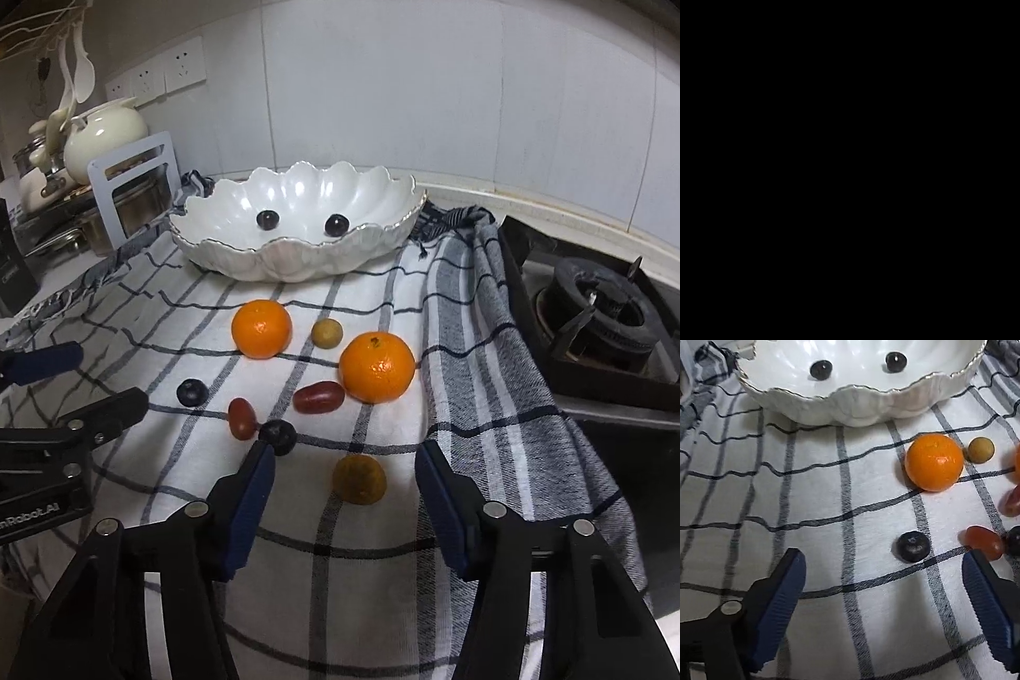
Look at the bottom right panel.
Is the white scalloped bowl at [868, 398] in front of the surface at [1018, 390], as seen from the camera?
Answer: Yes.
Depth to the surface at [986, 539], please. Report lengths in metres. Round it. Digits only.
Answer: 0.16
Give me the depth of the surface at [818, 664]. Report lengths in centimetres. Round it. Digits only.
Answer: 15
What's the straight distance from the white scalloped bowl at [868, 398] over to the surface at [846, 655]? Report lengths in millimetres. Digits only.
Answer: 176
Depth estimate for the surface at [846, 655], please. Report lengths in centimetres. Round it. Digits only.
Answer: 15
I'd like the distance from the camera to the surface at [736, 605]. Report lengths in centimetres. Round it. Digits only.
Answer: 8
